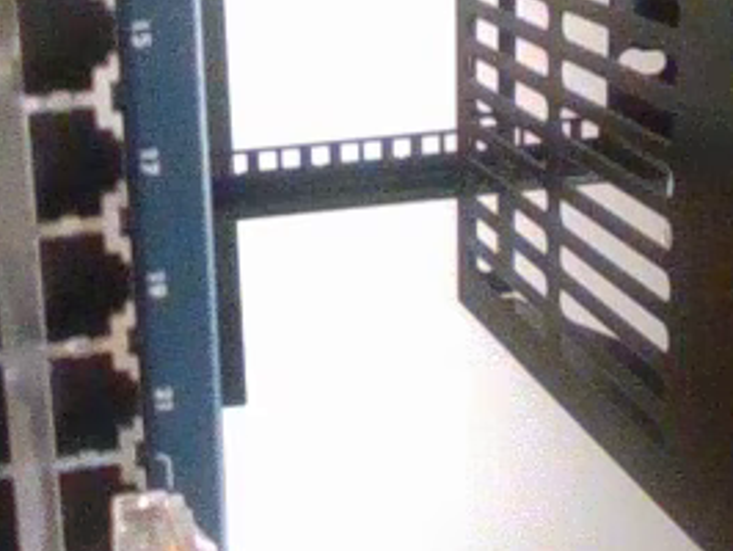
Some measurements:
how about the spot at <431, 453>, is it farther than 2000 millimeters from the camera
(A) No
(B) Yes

B

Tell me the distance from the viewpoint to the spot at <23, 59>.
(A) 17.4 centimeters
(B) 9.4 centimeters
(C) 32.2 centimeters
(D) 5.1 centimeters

A

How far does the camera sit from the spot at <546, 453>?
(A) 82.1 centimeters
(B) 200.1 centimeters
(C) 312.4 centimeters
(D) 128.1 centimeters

C

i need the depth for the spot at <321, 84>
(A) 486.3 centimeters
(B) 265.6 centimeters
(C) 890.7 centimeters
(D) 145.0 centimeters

D

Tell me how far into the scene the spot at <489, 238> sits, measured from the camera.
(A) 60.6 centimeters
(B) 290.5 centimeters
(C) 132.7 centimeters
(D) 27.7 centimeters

A

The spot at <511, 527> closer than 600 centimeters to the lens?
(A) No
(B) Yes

B

